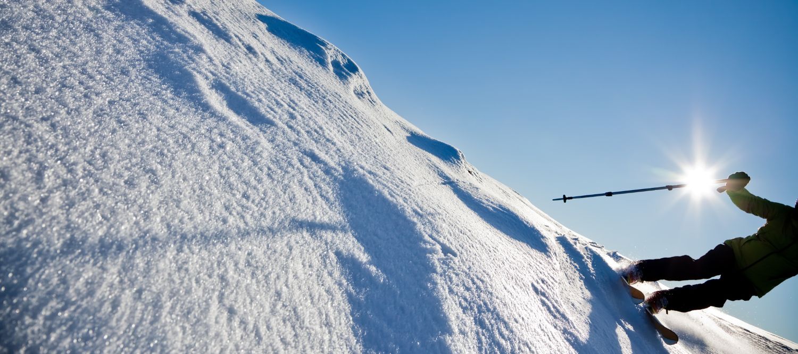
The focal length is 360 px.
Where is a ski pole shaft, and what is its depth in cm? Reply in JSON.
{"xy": [632, 190], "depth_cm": 222.6}
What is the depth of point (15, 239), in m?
0.681
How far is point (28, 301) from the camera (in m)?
0.643
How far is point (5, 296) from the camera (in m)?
0.636
